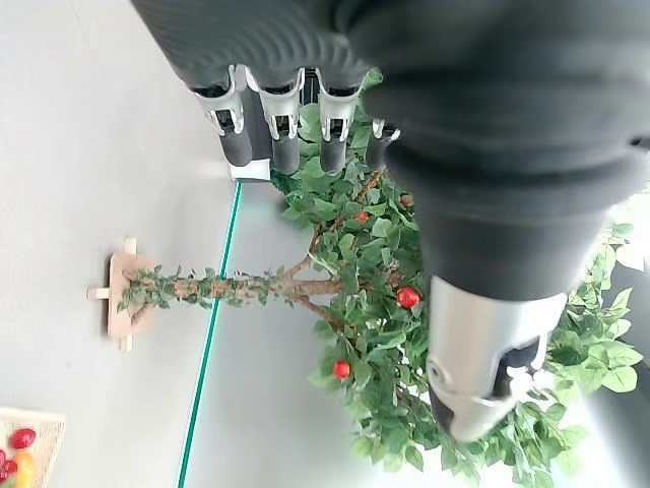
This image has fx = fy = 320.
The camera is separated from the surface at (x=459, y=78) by 54 millimetres.
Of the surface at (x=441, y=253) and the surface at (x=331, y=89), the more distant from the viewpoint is the surface at (x=331, y=89).
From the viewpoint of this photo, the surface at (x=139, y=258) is 932 millimetres away.
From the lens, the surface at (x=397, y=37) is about 55 millimetres away.
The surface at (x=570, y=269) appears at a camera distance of 69 millimetres.
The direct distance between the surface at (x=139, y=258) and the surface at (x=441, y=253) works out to 1041 millimetres.
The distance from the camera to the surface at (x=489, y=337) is 78 millimetres.
